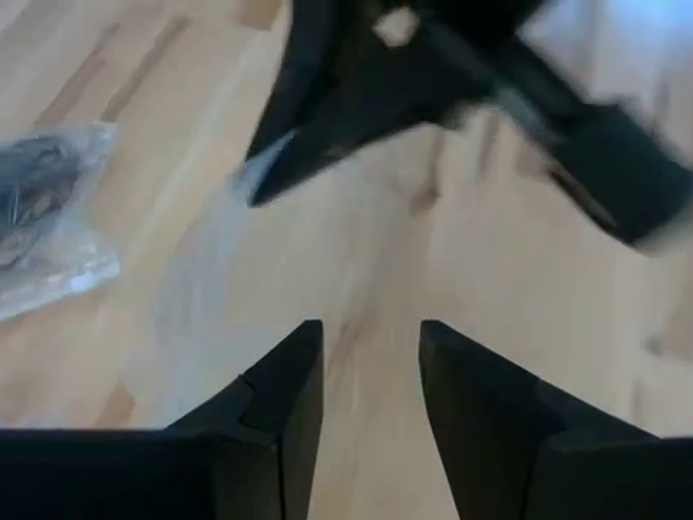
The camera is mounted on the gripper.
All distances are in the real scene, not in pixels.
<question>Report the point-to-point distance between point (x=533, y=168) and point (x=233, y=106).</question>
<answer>227 millimetres</answer>
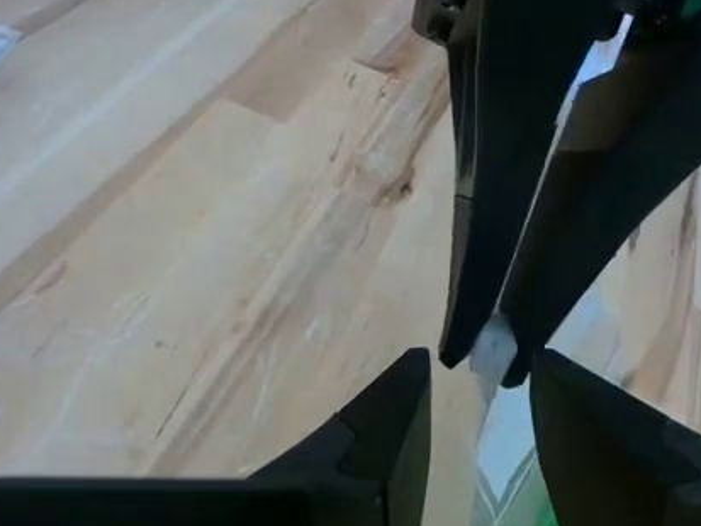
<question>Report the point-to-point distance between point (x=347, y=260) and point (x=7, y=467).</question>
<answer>163 millimetres</answer>
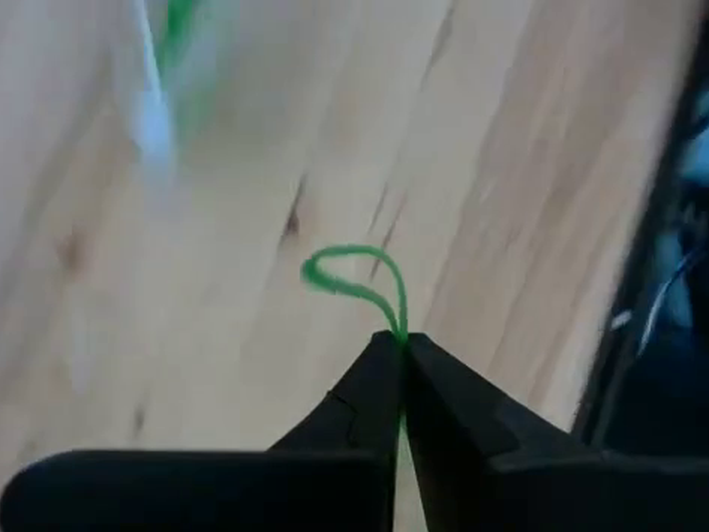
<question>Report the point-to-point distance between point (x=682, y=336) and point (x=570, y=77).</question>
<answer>160 millimetres</answer>
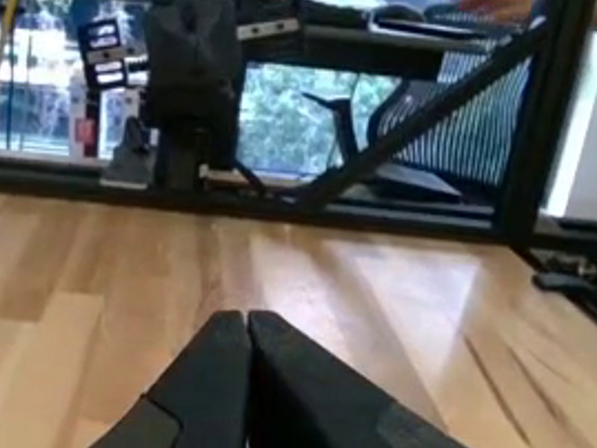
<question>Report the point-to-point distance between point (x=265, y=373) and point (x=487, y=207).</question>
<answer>778 millimetres</answer>
